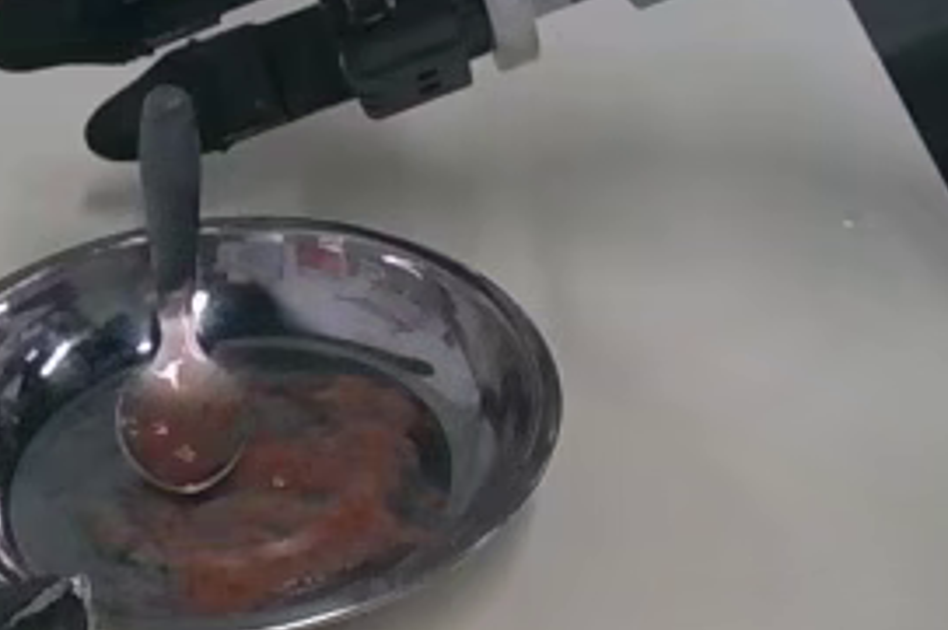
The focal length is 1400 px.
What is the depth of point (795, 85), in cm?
44.5
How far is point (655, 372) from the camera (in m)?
0.328
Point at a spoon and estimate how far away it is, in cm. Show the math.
Pixel: (183, 418)
Edges: (181, 92), (181, 495)
Size in the image = 495 - 92 = 403 px
Physical size ≈ 8.3 cm
Depth = focal length × physical size / size in the image = 1400 × 8.3 / 403 = 28.8 cm
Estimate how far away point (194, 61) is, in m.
0.336
